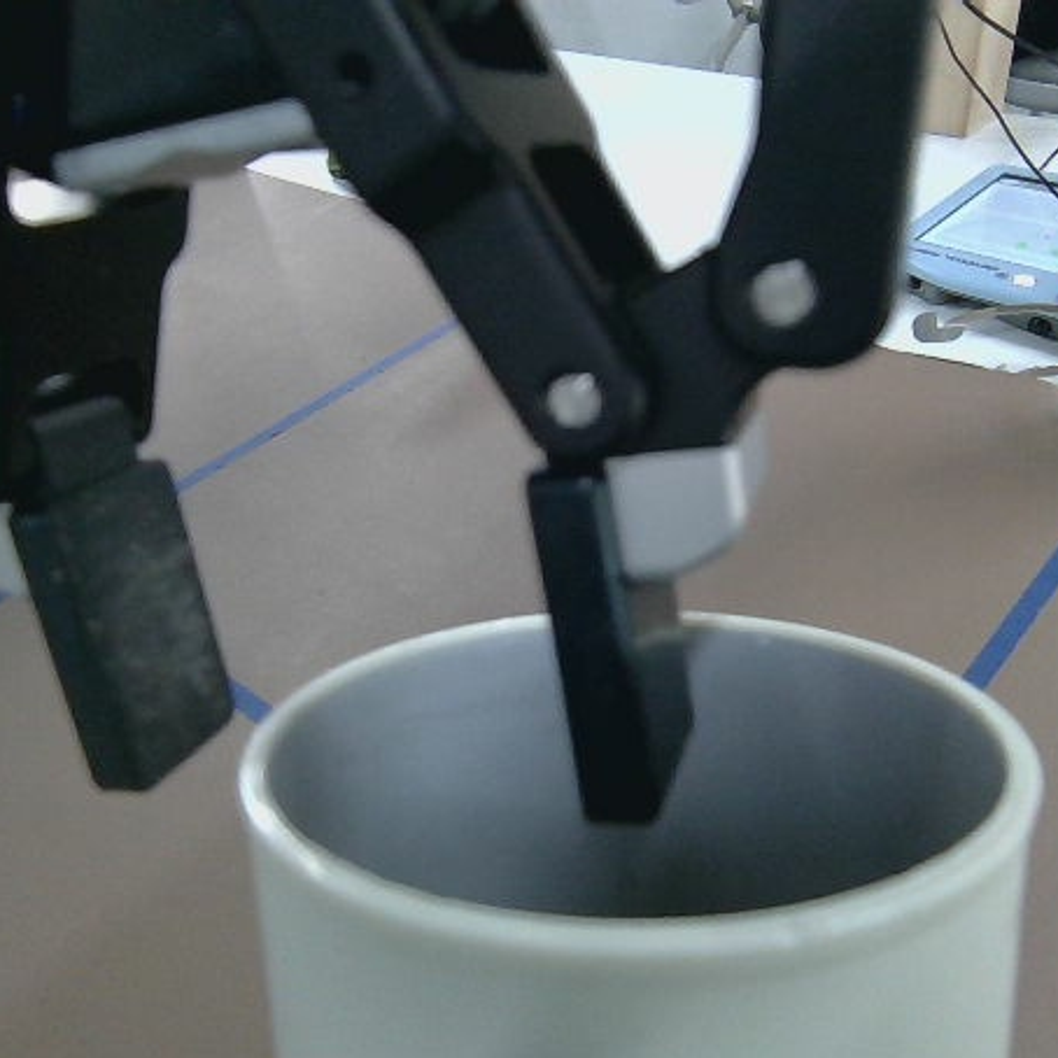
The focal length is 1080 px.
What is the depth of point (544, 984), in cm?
9.7
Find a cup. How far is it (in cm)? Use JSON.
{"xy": [791, 949], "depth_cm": 9.6}
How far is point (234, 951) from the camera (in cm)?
36.7
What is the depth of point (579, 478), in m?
0.113
